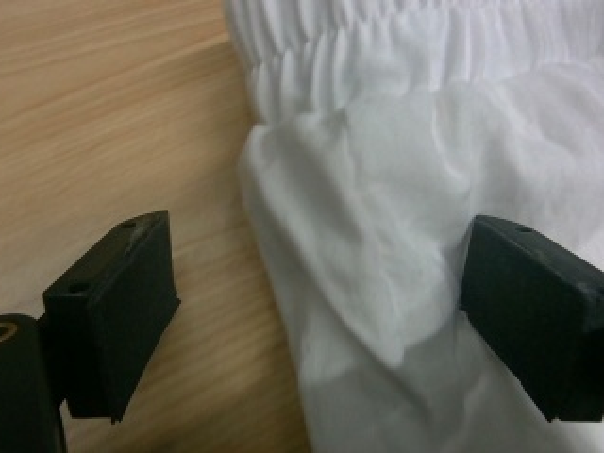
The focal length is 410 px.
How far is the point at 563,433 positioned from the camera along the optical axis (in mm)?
83

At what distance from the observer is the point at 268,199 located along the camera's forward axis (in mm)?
97

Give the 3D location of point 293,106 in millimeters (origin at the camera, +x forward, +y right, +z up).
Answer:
(108, -2, 32)

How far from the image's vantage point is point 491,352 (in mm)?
91

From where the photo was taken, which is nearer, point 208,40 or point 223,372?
point 223,372

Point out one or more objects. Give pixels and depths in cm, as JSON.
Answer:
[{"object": "cloth", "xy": [410, 170], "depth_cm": 10.1}]

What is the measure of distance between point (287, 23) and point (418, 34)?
3.9 centimetres

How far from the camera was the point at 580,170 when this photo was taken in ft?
0.353

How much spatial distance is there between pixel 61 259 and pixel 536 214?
0.392 ft

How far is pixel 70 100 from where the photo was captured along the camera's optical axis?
119mm

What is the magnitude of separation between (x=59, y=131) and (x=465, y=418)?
0.127 m

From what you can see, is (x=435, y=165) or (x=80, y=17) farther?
(x=80, y=17)

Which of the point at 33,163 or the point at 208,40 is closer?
the point at 33,163

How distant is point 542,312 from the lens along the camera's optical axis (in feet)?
0.251

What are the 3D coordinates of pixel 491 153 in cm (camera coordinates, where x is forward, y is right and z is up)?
(11.0, 4.9, 1.9)

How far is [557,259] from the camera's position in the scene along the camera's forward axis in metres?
0.078

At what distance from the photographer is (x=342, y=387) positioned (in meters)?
0.085

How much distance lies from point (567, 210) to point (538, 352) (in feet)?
0.148
